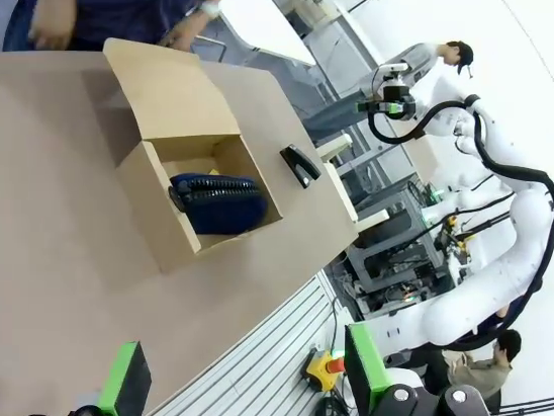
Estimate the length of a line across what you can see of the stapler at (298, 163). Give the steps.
True size ≈ 10.9 cm
Edges: (285, 149), (312, 179)
Size in the image = √((312 − 285)² + (179 − 149)²) = 40 px
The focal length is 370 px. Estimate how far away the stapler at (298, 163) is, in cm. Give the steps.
Depth = focal length × true size ÷ size in the image = 370 × 10.9 ÷ 40 = 100.8 cm
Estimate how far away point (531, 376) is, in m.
2.166
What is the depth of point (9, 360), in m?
0.344
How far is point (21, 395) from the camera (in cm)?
33.8
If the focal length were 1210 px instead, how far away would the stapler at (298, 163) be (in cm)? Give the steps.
Depth = focal length × true size ÷ size in the image = 1210 × 10.9 ÷ 40 = 329.7 cm
